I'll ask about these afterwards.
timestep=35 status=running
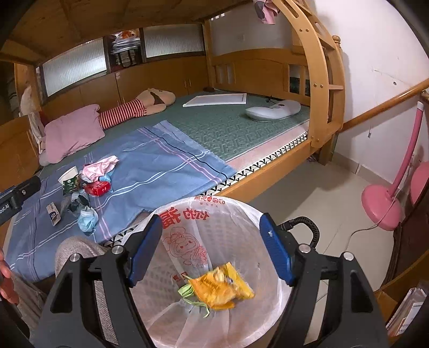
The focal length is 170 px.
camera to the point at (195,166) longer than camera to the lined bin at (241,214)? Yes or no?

Yes.

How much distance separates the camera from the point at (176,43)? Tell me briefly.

Looks like 54.5 inches.

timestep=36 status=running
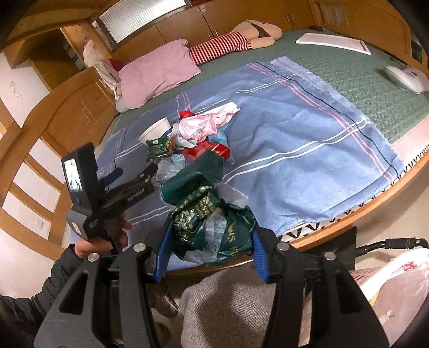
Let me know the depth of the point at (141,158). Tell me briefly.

It's 19.0 inches away.

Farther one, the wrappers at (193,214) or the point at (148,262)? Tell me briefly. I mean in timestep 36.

I think the wrappers at (193,214).

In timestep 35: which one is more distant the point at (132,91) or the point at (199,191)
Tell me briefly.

The point at (132,91) is deeper.

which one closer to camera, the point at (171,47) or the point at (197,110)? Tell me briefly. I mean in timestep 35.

The nearer one is the point at (197,110).

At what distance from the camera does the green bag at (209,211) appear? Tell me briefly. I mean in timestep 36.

Looks like 4.0 inches.

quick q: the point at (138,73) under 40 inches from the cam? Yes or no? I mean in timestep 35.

No.

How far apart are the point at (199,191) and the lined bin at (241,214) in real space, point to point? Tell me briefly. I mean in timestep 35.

Looks like 6.5 inches.

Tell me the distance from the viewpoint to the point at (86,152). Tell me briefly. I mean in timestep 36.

Roughly 6.3 inches from the viewpoint.

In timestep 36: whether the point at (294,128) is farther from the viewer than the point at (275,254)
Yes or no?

Yes.

